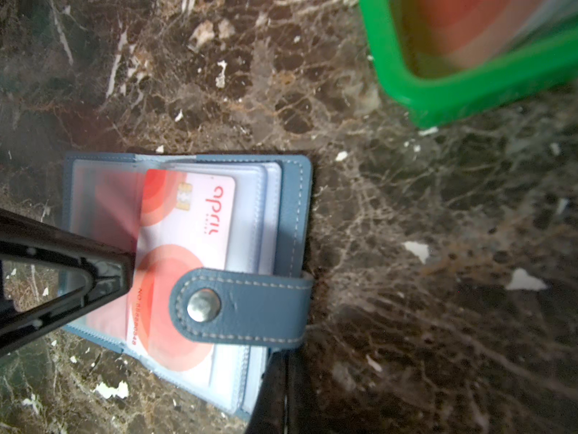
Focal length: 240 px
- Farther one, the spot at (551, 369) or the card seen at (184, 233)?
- The card seen at (184, 233)
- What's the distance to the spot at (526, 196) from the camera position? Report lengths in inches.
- Approx. 2.9 in
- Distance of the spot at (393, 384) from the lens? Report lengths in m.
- Approx. 0.083 m
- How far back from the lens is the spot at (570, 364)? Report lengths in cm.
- Approx. 6.7 cm
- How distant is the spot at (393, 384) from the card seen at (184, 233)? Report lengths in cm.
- Approx. 9.9 cm
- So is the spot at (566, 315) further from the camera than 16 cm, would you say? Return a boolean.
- False
